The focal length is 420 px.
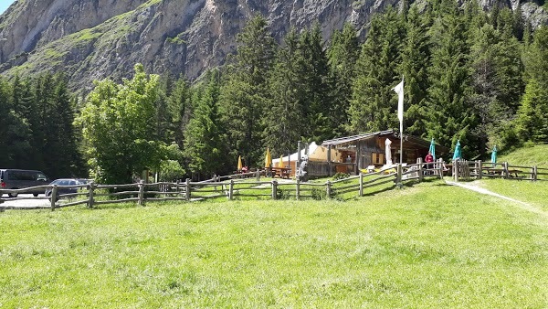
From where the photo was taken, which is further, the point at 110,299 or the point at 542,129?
the point at 542,129

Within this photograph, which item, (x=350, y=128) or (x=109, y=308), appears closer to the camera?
(x=109, y=308)

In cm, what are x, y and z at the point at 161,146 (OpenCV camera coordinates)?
(-766, -53, 2878)

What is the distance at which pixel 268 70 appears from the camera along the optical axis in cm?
5644

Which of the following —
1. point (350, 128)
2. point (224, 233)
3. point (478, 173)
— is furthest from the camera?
point (350, 128)

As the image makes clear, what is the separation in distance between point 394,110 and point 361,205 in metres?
29.2

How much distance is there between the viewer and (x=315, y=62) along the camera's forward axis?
52.5 meters

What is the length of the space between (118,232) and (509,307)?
9761 millimetres

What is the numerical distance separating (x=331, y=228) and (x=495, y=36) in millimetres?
38517

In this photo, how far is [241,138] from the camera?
52844mm

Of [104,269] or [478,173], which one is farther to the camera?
[478,173]

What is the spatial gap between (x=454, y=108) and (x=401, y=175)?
19672mm

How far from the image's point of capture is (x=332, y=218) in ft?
46.5

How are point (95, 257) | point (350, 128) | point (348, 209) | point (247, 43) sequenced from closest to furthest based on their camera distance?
point (95, 257)
point (348, 209)
point (350, 128)
point (247, 43)

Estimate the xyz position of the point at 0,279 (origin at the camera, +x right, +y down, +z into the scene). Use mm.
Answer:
(-5019, 2287, 7773)

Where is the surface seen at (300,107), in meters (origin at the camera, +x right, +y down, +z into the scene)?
(3.11, -5.44, 48.97)

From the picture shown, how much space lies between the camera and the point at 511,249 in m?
9.81

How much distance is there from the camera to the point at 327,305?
6.48 metres

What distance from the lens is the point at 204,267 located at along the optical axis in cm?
863

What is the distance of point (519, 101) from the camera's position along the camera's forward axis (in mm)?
45500

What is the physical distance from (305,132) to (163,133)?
85.5 ft

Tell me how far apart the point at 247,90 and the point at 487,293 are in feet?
158

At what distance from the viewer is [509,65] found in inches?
1727
